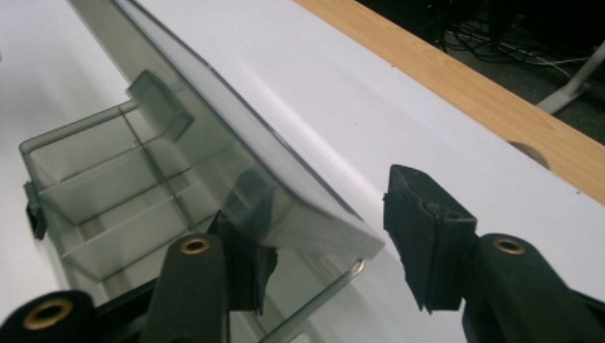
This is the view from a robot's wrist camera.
Assess if the grey divided plastic box near (99, 198) is at a larger distance from the camera than pixel (51, 20).

no

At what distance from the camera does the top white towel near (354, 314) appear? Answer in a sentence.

I don't see any top white towel in this image.

How do pixel (478, 69) and pixel (481, 301) compare, which is closer to the camera? Tell me briefly.

Pixel (481, 301), it seems.

How much distance lies between pixel (337, 164) and pixel (453, 9), point to point? Tell me briefly.

About 66.2 inches.

Where in the image can you see the white tabletop?

(346, 102)

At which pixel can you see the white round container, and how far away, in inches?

I can't tell, because I don't see any white round container.

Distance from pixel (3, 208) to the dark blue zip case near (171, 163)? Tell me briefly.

I can't spot any dark blue zip case.

distance camera the wooden edge strip near (466, 86)
Tell me briefly.

14.4 inches, roughly.

